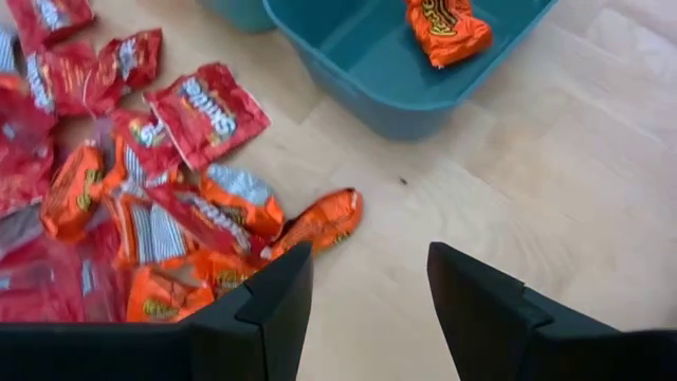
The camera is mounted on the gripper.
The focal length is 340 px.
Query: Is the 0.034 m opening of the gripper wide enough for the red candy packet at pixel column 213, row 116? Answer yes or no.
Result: No.
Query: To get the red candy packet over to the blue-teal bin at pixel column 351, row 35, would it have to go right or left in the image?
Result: Right.
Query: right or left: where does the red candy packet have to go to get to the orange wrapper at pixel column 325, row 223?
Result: Right.
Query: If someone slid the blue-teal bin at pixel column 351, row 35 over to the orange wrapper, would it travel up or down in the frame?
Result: Down.
